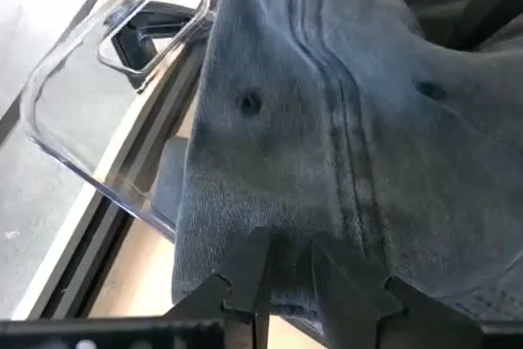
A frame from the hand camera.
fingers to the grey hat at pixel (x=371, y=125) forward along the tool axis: 1.0 cm
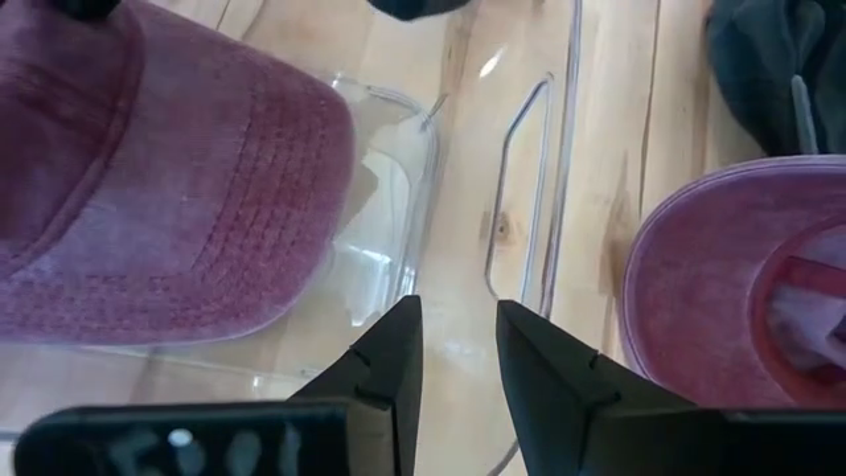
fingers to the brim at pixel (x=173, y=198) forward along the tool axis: 4.0 cm
